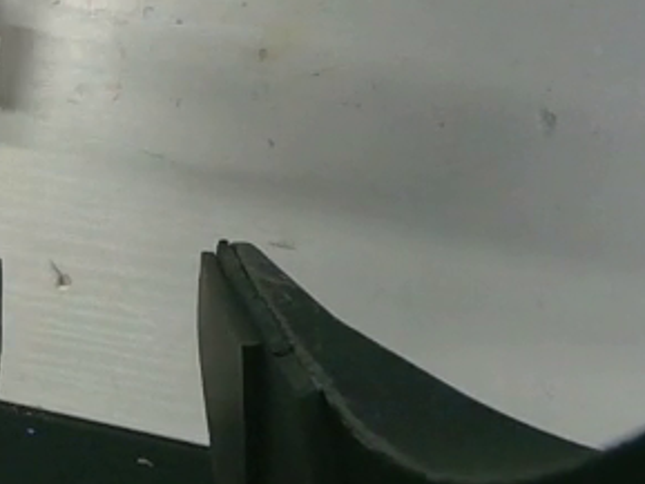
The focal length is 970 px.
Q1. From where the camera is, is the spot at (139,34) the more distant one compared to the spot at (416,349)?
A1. No

